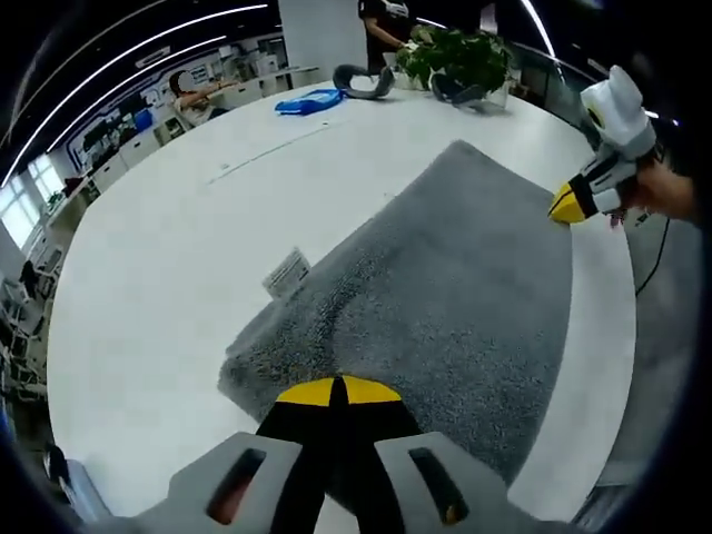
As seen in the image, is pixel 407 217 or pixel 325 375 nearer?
pixel 325 375

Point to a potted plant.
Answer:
[456,56]

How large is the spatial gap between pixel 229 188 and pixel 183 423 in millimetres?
271

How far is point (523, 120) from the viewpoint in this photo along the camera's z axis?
49.8cm

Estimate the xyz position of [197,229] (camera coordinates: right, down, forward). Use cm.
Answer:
(-16.8, -4.5, 22.4)

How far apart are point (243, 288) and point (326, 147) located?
0.809 feet

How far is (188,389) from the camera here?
12.2 cm

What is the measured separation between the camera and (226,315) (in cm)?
15.8

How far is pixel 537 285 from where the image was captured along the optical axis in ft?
0.435

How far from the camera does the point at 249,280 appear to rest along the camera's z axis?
0.175 m

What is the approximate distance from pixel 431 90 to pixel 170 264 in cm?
78.3

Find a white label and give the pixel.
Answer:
(287,270)

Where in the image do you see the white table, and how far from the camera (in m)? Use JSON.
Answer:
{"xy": [156, 278], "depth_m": 0.186}

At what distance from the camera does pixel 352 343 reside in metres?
0.127

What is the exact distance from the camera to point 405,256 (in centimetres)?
15.7

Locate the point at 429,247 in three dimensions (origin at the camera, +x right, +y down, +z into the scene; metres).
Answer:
(0.059, -0.016, 0.160)

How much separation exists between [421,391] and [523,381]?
65 mm

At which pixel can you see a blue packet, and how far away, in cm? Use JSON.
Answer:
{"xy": [309, 102], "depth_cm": 43.8}

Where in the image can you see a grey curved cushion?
(362,78)

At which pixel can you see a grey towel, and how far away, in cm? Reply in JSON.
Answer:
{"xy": [445, 278], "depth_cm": 14.4}

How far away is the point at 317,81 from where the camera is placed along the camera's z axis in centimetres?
238.8

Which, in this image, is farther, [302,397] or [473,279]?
[473,279]

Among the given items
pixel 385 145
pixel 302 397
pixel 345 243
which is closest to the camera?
pixel 302 397
